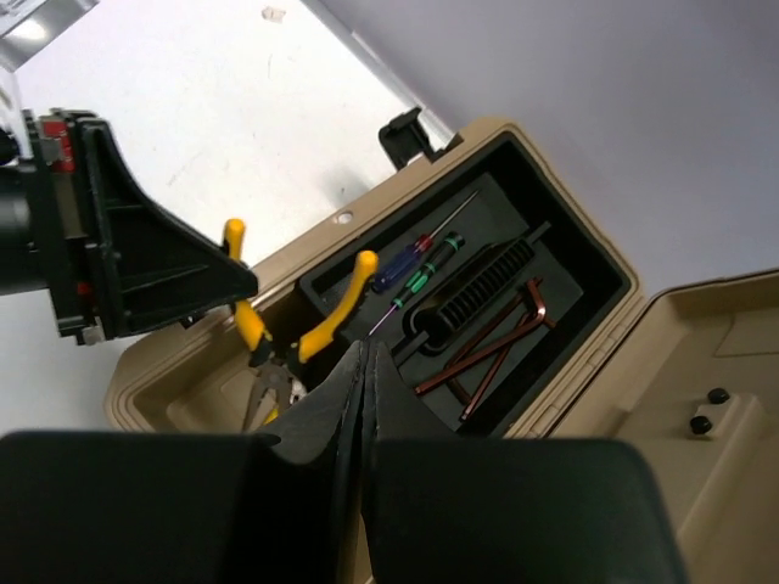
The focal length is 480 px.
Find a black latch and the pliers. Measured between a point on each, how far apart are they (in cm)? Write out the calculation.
Black latch: pixel (404, 139), depth ≈ 47.6 cm
Pliers: pixel (276, 365), depth ≈ 30.4 cm
Offset across the image ≈ 22.0 cm
Depth offset = 47.6 - 30.4 = 17.2 cm
Distance = sqrt(offset across the image^2 + depth offset^2) = sqrt(22.0^2 + 17.2^2) = 27.9 cm
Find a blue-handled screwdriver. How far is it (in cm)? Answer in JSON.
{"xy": [398, 267], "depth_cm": 44.5}
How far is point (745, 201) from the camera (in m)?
0.505
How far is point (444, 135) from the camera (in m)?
0.687
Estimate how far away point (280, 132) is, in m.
0.591
